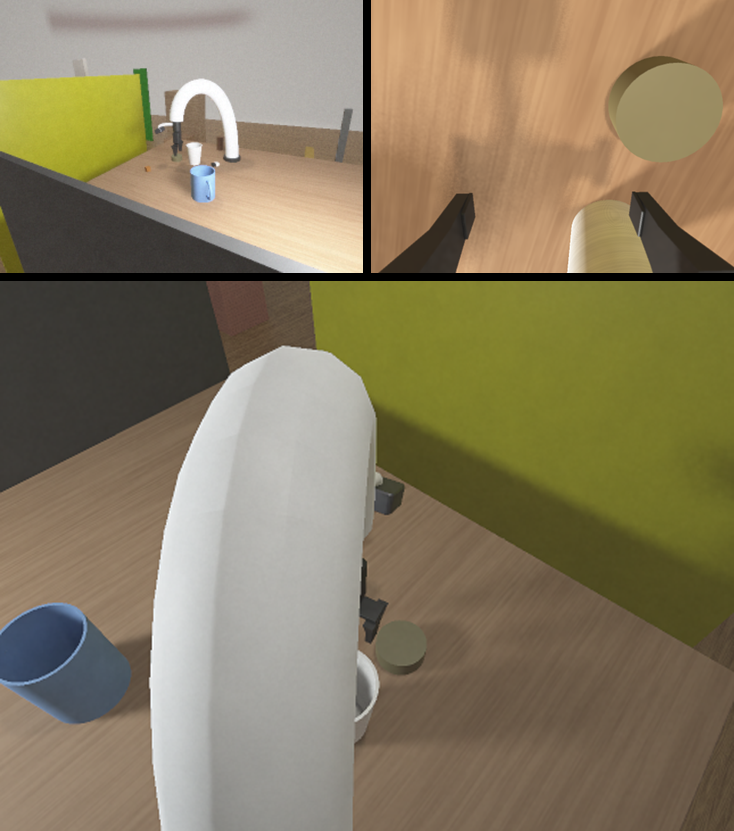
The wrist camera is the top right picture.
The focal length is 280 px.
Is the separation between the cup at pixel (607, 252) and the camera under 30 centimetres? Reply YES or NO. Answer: YES
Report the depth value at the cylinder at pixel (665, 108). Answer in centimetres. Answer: 15.5 centimetres
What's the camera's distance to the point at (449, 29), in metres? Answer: 0.162 metres
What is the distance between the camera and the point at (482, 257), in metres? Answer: 0.237 metres
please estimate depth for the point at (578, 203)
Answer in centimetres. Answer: 21.3 centimetres
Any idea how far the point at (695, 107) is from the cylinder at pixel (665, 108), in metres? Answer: 0.017 metres
